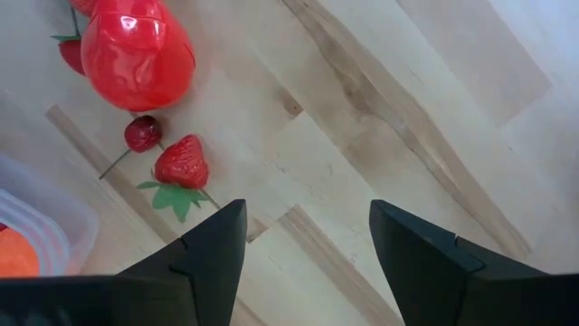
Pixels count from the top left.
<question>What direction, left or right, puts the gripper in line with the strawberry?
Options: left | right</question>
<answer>left</answer>
